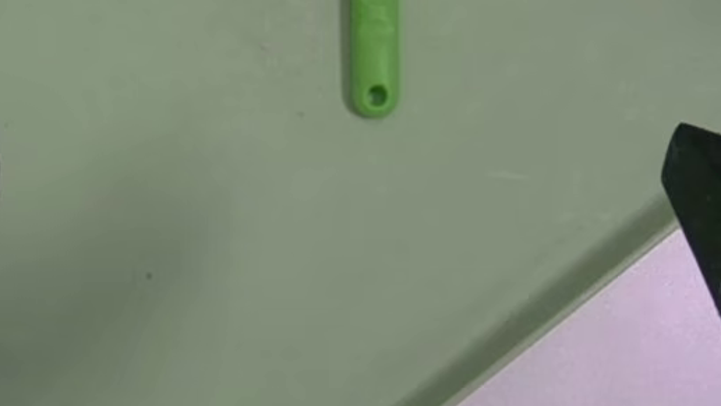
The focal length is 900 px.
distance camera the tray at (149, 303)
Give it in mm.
273 millimeters
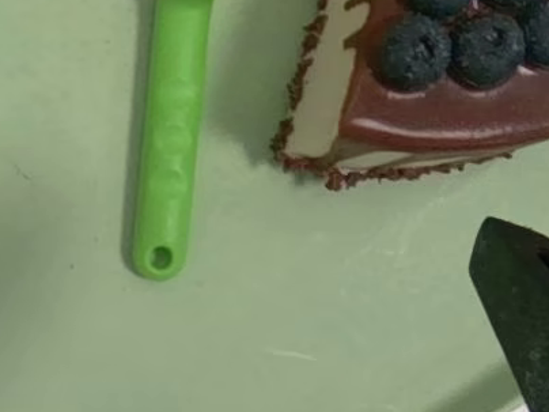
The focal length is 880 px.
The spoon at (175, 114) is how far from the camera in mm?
228 millimeters
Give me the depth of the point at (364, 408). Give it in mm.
253 millimeters
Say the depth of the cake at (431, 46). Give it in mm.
203 millimeters
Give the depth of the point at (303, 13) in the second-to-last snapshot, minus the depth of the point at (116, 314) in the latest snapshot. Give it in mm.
46 millimeters
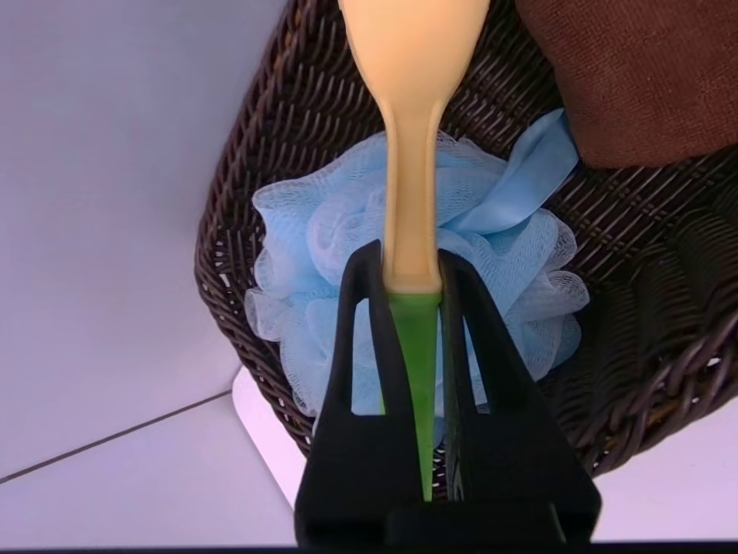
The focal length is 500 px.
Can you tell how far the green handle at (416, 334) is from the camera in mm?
120 millimeters
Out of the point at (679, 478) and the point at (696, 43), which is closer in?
the point at (696, 43)
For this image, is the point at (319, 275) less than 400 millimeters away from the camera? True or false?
true
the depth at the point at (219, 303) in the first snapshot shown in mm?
275 millimeters
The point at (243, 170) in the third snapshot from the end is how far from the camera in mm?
276 millimeters
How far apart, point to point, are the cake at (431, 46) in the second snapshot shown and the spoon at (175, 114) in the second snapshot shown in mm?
64 millimeters
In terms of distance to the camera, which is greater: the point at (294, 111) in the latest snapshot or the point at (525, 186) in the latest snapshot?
the point at (294, 111) in the latest snapshot
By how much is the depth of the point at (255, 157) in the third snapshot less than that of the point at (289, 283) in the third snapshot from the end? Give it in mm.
53 millimeters
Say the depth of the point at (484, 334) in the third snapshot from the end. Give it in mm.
283 millimeters
